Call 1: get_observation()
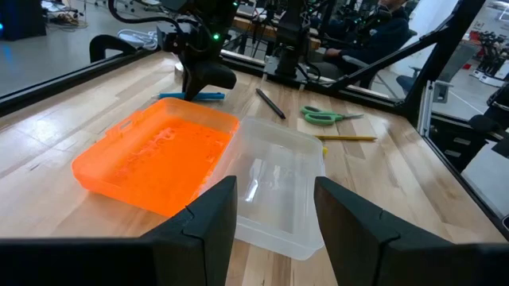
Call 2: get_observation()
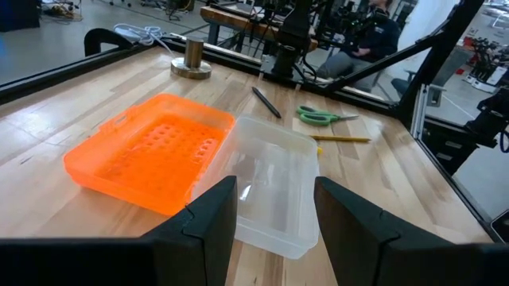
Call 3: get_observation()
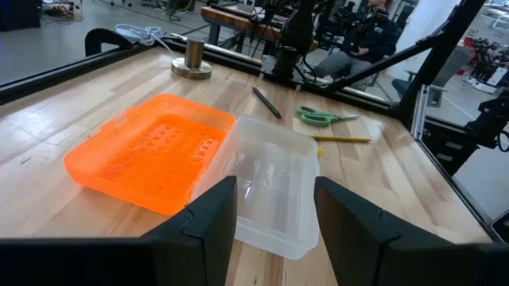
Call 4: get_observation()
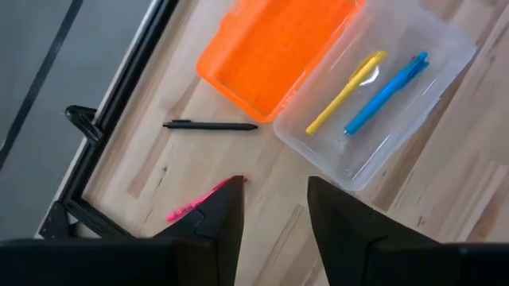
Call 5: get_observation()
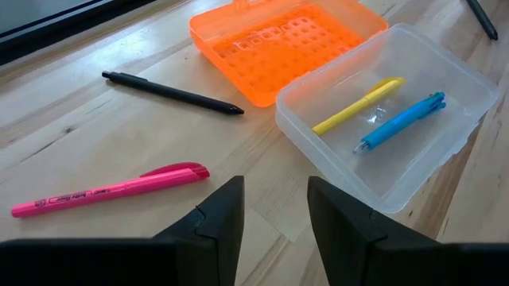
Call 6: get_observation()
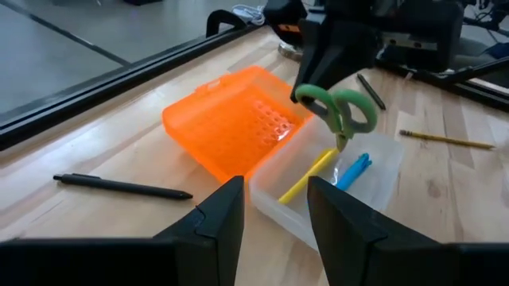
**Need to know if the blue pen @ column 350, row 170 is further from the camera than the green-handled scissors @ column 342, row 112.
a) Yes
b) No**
a) Yes

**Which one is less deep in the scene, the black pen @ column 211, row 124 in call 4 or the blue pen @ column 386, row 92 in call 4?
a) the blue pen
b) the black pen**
a) the blue pen

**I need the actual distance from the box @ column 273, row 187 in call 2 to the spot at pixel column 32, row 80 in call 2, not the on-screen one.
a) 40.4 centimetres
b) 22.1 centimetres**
a) 40.4 centimetres

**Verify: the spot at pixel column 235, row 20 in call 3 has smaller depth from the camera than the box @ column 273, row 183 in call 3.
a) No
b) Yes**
a) No

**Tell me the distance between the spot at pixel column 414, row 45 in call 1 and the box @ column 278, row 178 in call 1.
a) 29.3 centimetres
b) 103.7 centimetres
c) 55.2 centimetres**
c) 55.2 centimetres

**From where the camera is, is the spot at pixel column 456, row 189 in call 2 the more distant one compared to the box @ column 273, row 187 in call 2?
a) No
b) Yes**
b) Yes

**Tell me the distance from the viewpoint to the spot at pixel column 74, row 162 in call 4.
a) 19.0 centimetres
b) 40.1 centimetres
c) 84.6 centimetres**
b) 40.1 centimetres

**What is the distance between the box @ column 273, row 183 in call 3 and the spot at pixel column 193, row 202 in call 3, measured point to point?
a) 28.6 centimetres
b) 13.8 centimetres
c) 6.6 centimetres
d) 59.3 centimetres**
a) 28.6 centimetres

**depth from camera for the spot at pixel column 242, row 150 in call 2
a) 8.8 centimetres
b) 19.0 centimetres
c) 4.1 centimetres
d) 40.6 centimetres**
d) 40.6 centimetres

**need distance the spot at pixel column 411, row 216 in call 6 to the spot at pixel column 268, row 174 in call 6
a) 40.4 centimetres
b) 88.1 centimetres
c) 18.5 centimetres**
c) 18.5 centimetres

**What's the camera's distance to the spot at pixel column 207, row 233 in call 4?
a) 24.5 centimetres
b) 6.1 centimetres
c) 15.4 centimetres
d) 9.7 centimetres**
b) 6.1 centimetres

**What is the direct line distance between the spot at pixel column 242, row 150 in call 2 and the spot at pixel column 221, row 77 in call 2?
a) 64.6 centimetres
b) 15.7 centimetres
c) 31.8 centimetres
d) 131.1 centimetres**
c) 31.8 centimetres

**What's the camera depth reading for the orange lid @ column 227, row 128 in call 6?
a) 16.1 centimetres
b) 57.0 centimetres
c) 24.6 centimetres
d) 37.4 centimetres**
d) 37.4 centimetres

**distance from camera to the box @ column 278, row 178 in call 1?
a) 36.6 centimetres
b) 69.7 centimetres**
a) 36.6 centimetres

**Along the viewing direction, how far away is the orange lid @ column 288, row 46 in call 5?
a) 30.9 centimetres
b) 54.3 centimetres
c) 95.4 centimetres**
a) 30.9 centimetres

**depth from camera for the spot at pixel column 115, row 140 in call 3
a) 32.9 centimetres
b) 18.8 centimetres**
a) 32.9 centimetres

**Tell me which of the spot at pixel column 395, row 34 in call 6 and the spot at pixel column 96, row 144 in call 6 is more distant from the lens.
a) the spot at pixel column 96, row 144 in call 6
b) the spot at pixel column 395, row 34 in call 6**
a) the spot at pixel column 96, row 144 in call 6

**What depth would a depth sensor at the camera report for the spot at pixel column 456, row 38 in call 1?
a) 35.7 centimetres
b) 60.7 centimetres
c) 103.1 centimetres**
b) 60.7 centimetres

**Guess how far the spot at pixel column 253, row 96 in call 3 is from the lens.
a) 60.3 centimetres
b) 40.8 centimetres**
a) 60.3 centimetres

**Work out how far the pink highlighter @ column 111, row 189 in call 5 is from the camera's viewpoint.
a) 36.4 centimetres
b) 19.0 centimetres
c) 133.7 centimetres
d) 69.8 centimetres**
b) 19.0 centimetres

